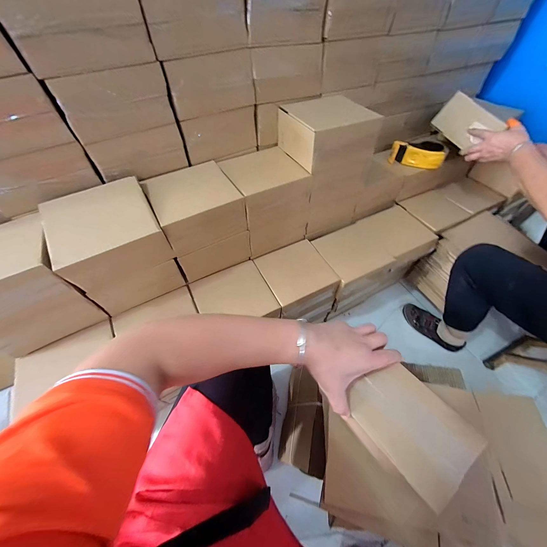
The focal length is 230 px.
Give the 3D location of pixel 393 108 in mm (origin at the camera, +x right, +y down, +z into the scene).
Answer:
(417, -575, 819)

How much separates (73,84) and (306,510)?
1091mm

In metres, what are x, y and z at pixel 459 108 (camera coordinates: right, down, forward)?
(0.582, -0.517, 0.734)

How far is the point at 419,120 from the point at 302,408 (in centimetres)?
113.8

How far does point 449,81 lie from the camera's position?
855 mm

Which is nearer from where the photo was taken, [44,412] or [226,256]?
[44,412]

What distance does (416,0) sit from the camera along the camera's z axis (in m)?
0.596

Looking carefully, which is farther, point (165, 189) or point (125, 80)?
point (165, 189)

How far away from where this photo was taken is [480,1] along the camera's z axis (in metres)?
0.671

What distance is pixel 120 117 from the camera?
489 millimetres

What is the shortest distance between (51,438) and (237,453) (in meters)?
0.322

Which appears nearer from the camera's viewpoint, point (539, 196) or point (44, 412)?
point (44, 412)

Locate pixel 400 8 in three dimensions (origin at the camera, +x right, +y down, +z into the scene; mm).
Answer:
(324, -677, 600)

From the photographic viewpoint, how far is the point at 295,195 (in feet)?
2.087

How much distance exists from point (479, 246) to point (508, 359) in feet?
1.665

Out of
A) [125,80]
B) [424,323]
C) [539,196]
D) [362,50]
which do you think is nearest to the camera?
[125,80]

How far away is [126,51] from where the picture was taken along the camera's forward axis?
0.428m

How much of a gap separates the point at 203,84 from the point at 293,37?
0.774 feet

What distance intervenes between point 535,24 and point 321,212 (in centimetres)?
101.6

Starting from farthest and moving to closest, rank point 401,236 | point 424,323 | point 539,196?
point 424,323, point 401,236, point 539,196

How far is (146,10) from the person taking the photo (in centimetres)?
40.9

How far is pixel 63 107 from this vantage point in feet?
1.424

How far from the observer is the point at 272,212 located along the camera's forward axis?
0.636m
